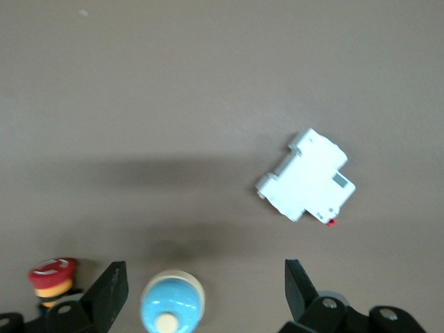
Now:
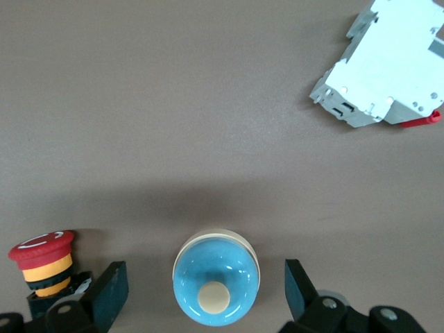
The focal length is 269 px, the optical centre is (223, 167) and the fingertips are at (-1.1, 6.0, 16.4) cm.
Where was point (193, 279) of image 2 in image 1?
[154, 308]
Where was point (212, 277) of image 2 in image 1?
[167, 308]
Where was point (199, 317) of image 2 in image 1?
out of view
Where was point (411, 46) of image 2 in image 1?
[320, 175]
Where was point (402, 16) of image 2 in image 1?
[317, 155]
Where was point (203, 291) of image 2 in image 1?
[160, 317]
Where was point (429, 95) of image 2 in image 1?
[328, 209]
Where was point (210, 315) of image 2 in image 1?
out of view
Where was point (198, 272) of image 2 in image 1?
[158, 304]
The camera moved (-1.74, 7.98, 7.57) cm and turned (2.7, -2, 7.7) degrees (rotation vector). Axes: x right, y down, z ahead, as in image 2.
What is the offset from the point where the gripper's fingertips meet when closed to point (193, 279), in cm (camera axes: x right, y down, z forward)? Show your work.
In image 1: (154, 308)
Lens distortion: small
Corrected for the turn = (154, 308) rotated by (-2.7, 2, -7.7) degrees = (183, 331)
Parallax in y = 331 − 279 = 52 px
Pixels from centre = 331 − 167 = 164 px
Depth = (focal length × move down − pixels from centre × move ahead) ÷ parallax = (269 × 7.98 − 164 × 7.57) ÷ 52 = (2146.62 − 1241.48) ÷ 52 = 905.14 ÷ 52 = 17.4 cm
Right of the camera = (x − centre x) × depth ÷ focal length = (193 − 223) × 17.4 ÷ 269 = -1.9 cm
Down from the camera = (y − centre y) × depth ÷ focal length = (279 − 167) × 17.4 ÷ 269 = 7.2 cm
Offset = (right, down, depth) − fingertips = (-1.9, 7.2, 17.4) − (-1.1, 6.0, 16.4) = (-0.8, 1.2, 1.0) cm
Would closing now pinch that exact spot? maybe
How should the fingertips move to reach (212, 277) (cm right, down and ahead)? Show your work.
In image 1: (167, 308)
Lens distortion: small
Corrected for the turn = (167, 308) rotated by (-2.7, 2, -7.7) degrees = (196, 330)
Parallax in y = 330 − 277 = 53 px
Pixels from centre = 330 − 167 = 163 px
Depth = (focal length × move down − pixels from centre × move ahead) ÷ parallax = (269 × 7.98 − 163 × 7.57) ÷ 53 = (2146.62 − 1233.91) ÷ 53 = 912.71 ÷ 53 = 17.2 cm
Right of the camera = (x − centre x) × depth ÷ focal length = (212 − 223) × 17.2 ÷ 269 = -0.7 cm
Down from the camera = (y − centre y) × depth ÷ focal length = (277 − 167) × 17.2 ÷ 269 = 7.0 cm
Offset = (right, down, depth) − fingertips = (-0.7, 7.0, 17.2) − (-1.1, 6.0, 16.4) = (0.4, 1.0, 0.8) cm
Would closing now pinch that exact spot? maybe
